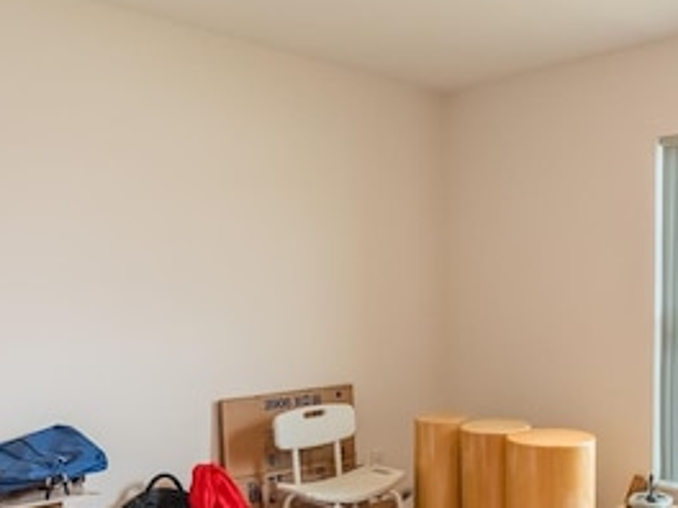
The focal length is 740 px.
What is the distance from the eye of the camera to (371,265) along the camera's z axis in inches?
151

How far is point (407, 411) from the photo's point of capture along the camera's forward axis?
12.8 feet

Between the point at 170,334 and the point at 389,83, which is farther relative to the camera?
the point at 389,83

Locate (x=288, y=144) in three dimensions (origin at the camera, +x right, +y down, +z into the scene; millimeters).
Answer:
(-189, -484, 3605)

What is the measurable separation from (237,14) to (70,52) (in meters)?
0.61

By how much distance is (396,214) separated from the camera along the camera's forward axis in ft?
13.0

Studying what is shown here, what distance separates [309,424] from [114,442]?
2.55 feet

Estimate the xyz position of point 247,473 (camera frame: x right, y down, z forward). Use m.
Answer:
(-0.38, 0.98, 3.35)

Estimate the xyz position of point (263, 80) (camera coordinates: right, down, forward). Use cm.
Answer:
(-29, -75, 354)

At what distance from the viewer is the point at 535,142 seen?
360cm

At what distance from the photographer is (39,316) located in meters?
2.99

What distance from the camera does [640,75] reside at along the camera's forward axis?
3.12m

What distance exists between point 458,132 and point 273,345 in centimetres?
154

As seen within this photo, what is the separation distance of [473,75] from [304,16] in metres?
1.02

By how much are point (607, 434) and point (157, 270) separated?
2.05 metres

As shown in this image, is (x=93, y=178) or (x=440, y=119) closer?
(x=93, y=178)

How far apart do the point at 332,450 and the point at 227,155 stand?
4.68 ft

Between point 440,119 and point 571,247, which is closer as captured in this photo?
point 571,247

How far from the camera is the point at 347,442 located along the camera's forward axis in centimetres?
362

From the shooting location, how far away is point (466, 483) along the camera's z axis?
9.93 feet

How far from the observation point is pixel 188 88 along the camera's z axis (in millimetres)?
3343
